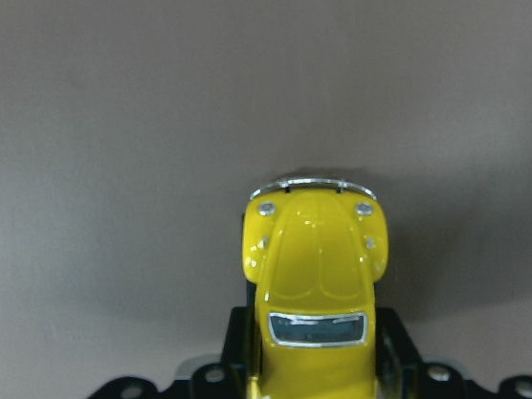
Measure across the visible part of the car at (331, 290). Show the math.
Actual size ≈ 3.7 cm
Endpoints: (255, 290), (373, 290)
Apparent size = 373 − 255 = 118 px
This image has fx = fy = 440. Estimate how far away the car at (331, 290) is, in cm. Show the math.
Depth = focal length × actual size ÷ apparent size = 440 × 3.7 ÷ 118 = 13.8 cm
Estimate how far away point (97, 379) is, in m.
0.171
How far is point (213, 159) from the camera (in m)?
0.159
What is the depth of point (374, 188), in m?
0.161
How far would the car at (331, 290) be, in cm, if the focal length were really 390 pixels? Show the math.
Depth = focal length × actual size ÷ apparent size = 390 × 3.7 ÷ 118 = 12.2 cm
